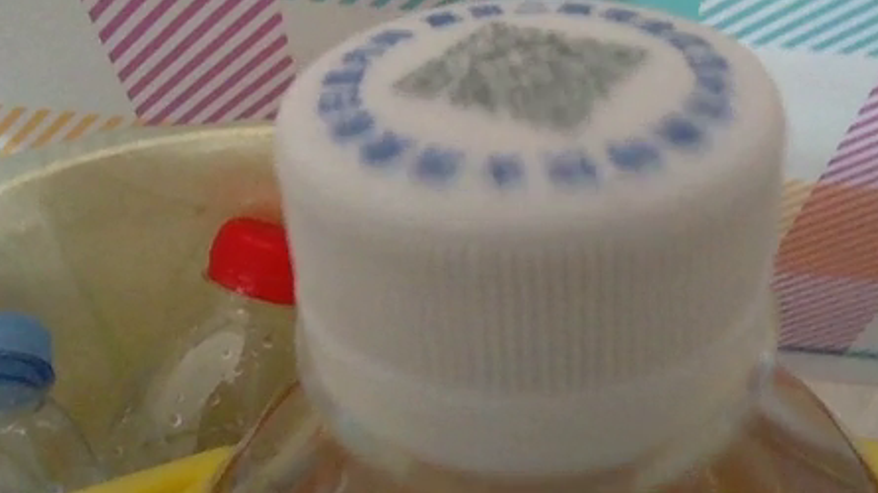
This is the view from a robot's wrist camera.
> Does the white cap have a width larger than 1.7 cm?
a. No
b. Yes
b
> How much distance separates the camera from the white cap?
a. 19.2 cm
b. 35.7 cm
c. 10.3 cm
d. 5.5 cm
d
